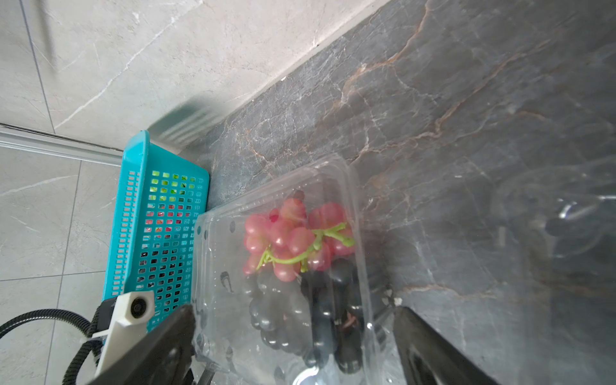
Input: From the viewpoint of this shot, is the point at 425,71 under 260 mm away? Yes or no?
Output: Yes
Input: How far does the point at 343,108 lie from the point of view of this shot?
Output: 19 cm
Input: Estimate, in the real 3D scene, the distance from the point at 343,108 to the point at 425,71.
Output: 7 cm
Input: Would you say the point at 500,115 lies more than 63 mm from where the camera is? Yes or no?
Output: Yes
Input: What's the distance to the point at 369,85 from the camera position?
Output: 18 cm
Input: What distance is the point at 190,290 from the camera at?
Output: 35 cm
